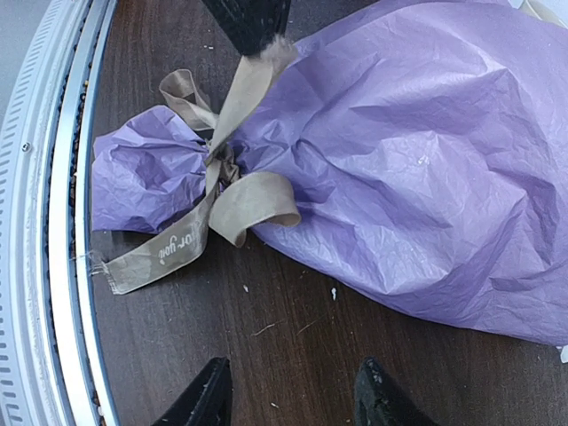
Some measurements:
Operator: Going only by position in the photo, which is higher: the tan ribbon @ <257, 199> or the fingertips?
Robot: the tan ribbon @ <257, 199>
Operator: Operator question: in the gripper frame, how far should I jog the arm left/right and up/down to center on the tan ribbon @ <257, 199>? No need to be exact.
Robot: 0.02m left and 0.03m up
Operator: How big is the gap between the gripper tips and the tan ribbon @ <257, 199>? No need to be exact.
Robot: 0.09m
